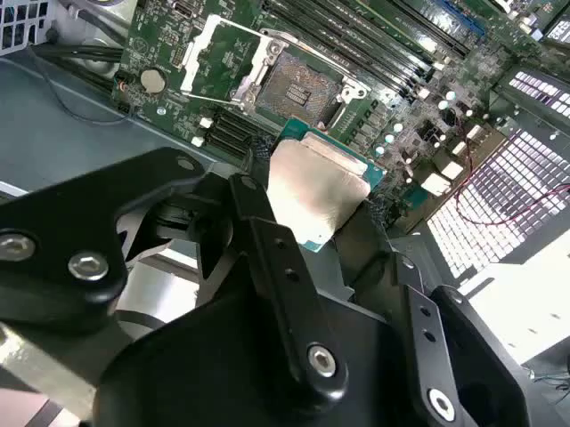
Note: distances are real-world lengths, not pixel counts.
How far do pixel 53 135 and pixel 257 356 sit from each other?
259mm

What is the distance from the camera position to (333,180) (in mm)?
143

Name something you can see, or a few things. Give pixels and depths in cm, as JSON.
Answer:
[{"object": "cpu", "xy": [316, 186], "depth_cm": 14.5}]

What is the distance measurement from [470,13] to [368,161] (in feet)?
0.646

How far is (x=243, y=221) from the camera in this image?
0.300 feet

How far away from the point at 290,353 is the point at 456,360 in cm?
6.4

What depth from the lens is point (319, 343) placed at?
0.065 meters

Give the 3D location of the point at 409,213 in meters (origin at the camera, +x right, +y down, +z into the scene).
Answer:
(0.130, 0.001, 0.364)

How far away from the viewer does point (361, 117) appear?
0.318 meters

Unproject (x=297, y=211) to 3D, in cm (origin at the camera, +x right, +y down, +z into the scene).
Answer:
(0.6, 0.0, 15.3)

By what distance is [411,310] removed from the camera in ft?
0.293

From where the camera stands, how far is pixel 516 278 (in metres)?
0.233

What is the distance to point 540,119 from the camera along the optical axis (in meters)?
0.259

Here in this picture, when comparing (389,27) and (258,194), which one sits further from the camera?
(389,27)

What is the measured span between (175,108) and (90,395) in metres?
0.296

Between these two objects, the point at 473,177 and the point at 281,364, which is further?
the point at 473,177

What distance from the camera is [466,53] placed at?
27.7 centimetres

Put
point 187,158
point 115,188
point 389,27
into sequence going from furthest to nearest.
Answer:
point 389,27 → point 187,158 → point 115,188
